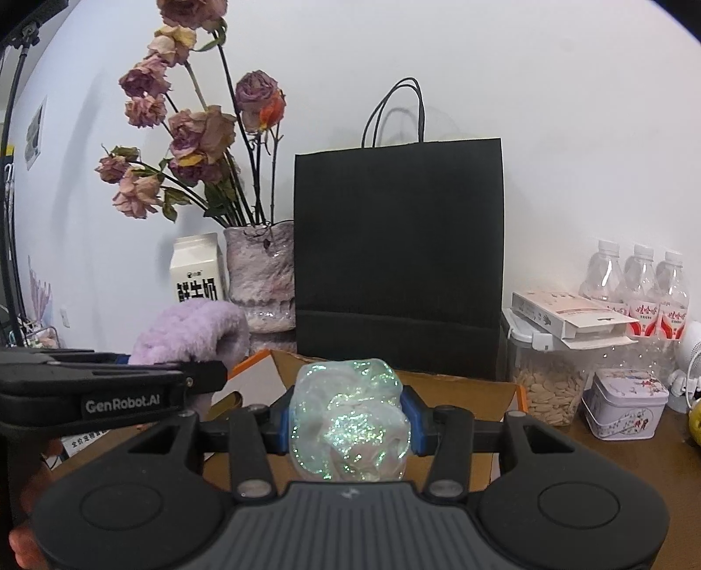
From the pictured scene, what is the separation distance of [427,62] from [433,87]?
0.04 m

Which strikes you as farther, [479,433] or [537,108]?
[537,108]

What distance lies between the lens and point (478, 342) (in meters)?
0.33

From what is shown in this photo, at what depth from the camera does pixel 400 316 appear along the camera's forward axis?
14.50 inches

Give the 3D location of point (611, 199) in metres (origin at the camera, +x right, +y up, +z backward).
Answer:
(0.358, 0.161, -0.321)

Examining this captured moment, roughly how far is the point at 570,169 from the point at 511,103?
121 mm

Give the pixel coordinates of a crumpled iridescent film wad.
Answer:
(351,417)

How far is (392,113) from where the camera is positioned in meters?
0.40

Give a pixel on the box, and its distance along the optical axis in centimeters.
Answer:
[456, 386], 33.8 centimeters

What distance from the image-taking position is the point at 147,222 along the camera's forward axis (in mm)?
641

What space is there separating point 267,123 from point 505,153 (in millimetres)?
310

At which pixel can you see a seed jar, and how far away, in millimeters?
[548,386], 320 millimeters

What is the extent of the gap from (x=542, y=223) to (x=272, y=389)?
43.3 centimetres

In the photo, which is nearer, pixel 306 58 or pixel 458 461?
pixel 458 461

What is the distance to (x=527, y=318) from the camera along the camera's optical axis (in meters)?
0.35

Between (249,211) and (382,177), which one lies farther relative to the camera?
(249,211)

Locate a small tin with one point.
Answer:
(627, 404)

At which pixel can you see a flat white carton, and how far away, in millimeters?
(570,314), 282 millimeters

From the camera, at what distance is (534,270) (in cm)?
39.7

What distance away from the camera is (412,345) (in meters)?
0.37

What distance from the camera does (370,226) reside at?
355mm

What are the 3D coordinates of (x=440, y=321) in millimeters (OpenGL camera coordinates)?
(96, -6, -349)
